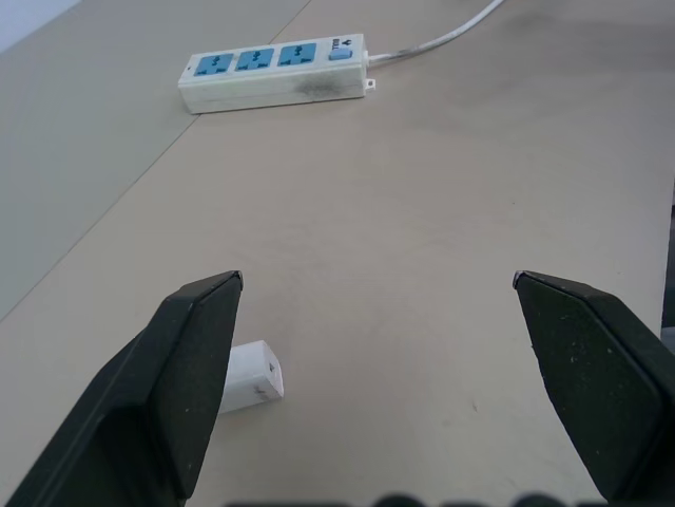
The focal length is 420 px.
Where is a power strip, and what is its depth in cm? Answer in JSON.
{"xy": [314, 69], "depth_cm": 36.4}
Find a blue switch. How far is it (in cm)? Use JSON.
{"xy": [341, 53], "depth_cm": 36.3}
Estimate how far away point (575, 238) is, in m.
0.26
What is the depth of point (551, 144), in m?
0.31
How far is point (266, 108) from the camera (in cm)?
39.7
